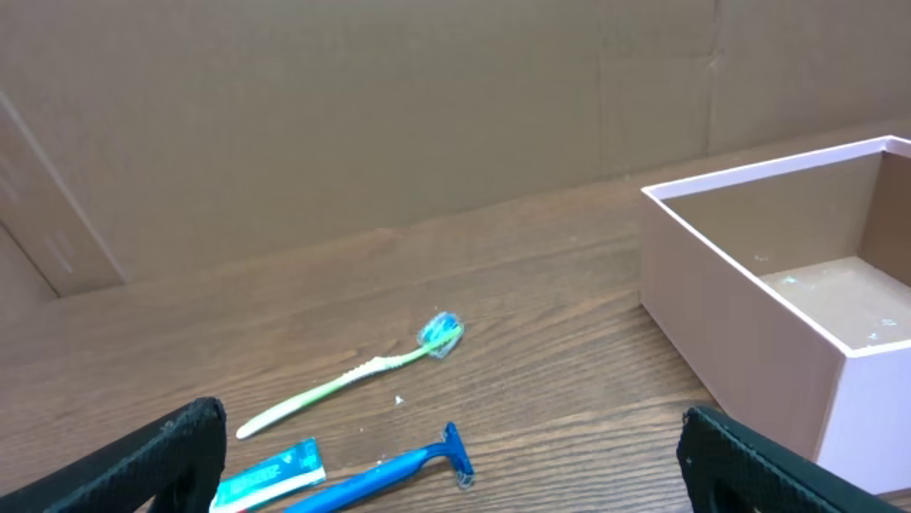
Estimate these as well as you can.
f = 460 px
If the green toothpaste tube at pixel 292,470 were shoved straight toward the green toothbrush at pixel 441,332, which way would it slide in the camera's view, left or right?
Right
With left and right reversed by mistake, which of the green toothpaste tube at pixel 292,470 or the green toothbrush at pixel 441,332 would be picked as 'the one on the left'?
The green toothbrush
